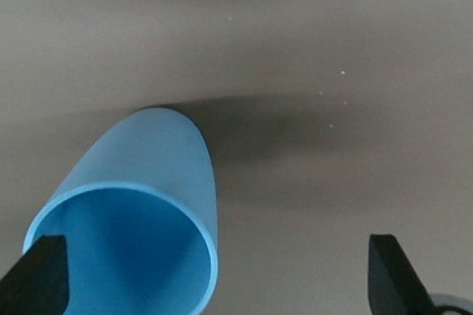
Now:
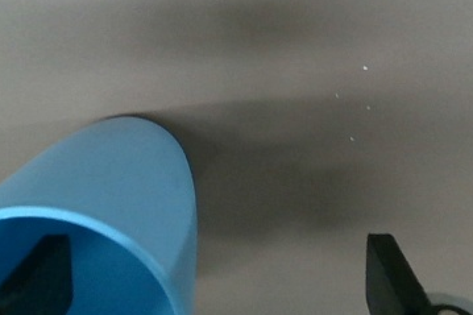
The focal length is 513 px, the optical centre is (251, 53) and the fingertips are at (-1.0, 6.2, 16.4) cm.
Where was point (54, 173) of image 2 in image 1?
[114, 155]
